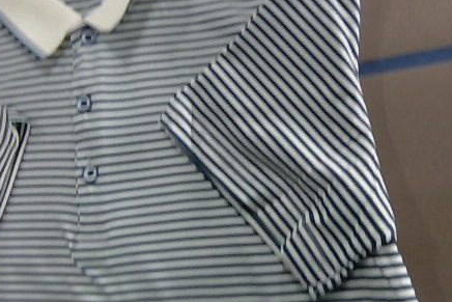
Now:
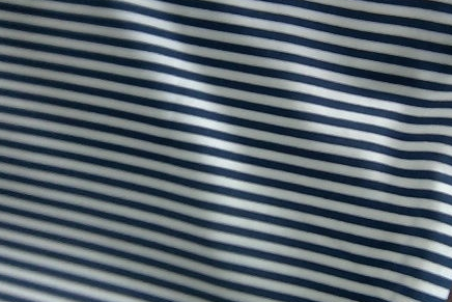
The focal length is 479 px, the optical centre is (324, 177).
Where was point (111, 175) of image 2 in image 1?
out of view
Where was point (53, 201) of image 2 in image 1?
out of view
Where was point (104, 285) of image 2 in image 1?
out of view
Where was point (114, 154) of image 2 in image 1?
out of view
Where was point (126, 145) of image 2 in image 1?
out of view
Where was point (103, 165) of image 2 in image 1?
out of view
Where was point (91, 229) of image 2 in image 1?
out of view
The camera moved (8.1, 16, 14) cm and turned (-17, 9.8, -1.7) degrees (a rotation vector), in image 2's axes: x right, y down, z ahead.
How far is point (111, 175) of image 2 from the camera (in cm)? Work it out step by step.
Same point in image 1: out of view, so can't triangulate
Depth by eye ≈ 20.4 cm
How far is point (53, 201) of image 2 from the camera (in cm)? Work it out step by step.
Same point in image 1: out of view, so can't triangulate
Depth by eye ≈ 20.6 cm
